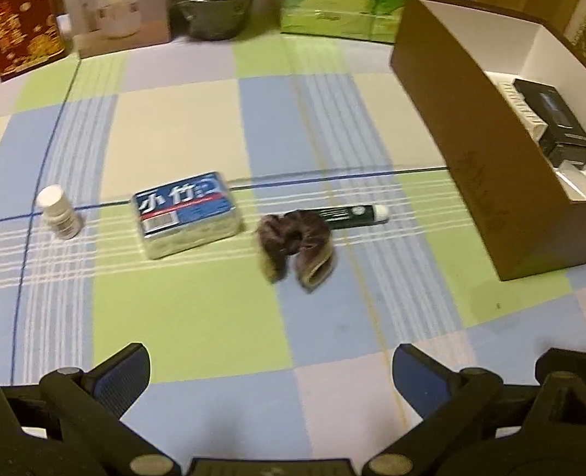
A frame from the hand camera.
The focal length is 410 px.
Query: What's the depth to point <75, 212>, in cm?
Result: 31.6
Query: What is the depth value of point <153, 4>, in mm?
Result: 429
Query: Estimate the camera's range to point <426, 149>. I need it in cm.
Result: 42.0
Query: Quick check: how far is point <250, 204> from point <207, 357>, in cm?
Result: 14.0
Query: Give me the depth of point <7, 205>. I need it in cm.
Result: 32.7
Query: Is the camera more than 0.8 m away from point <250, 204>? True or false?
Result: False
